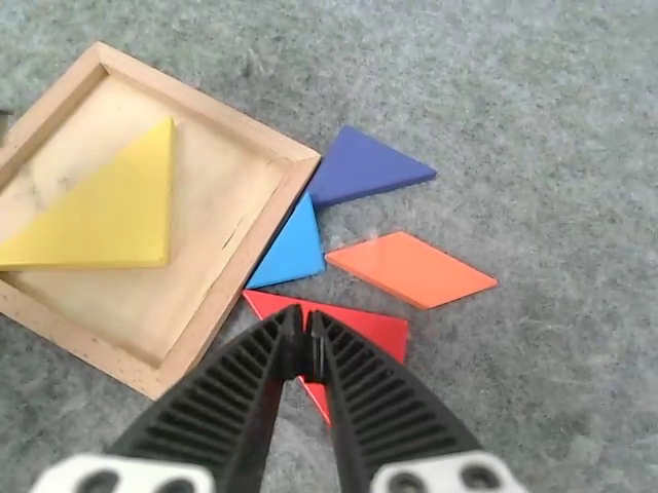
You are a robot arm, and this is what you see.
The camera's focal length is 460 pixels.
direct distance the orange parallelogram at 411,268–the small light blue triangle at 292,252 - 51 mm.
depth of the dark blue triangle at 365,164 - 211 mm.
the small light blue triangle at 292,252 depth (from camera) - 192 mm.
camera range to the surface at 269,394 - 104 mm.
camera-to-square wooden tray at 205,113 distance - 215 mm.
the surface at 413,31 depth value - 251 mm.
range to the orange parallelogram at 411,268 - 195 mm.
